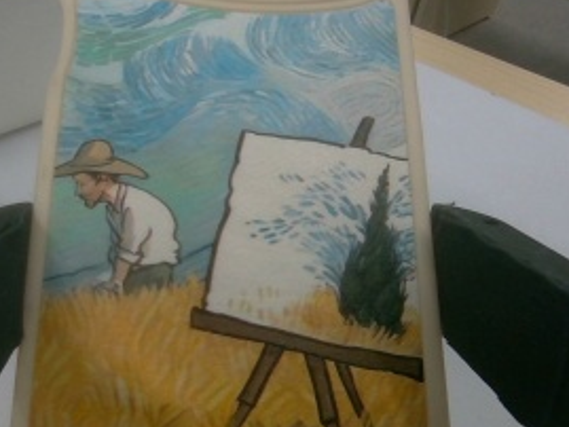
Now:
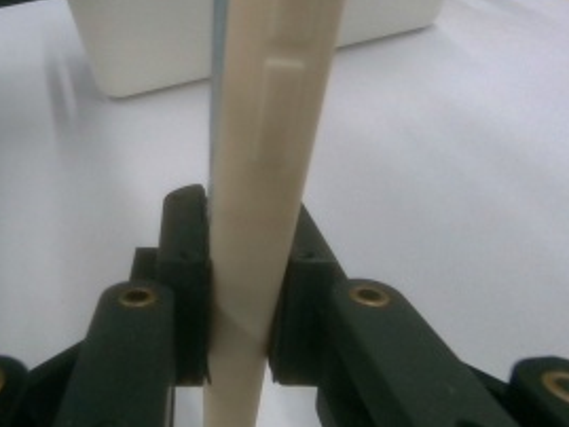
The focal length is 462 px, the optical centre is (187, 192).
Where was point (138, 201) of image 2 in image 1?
out of view
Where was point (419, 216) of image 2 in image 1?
hidden
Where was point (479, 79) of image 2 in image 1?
hidden
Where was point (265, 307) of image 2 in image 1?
moved
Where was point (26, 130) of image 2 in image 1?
out of view
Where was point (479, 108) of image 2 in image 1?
hidden
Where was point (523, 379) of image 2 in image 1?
on the gripper
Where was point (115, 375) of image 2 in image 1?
on the gripper
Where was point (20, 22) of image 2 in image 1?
out of view
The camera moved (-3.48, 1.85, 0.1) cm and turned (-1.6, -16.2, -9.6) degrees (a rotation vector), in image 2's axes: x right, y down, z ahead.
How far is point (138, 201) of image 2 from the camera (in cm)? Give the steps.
Match in image 1: out of view, so can't triangulate
Depth by eye ≈ 25.3 cm
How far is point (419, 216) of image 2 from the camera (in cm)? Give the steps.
Match in image 1: hidden, so can't triangulate
Depth by eye ≈ 22.5 cm
